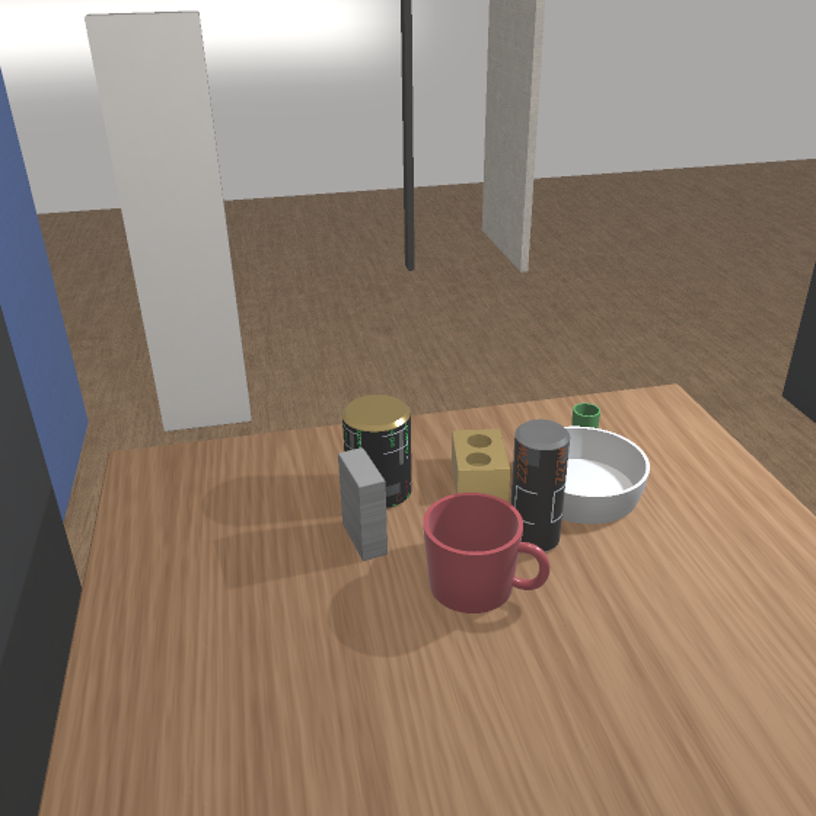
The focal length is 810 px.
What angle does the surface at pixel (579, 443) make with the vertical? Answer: Roughly 10°.
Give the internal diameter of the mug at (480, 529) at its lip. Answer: Roughly 8.5 cm.
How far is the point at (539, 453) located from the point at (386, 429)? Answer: Roughly 16.7 cm.
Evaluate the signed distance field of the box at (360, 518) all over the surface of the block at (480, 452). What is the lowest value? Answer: Roughly 10.4 cm.
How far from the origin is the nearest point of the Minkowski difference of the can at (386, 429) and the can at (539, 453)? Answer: Roughly 12.3 cm.
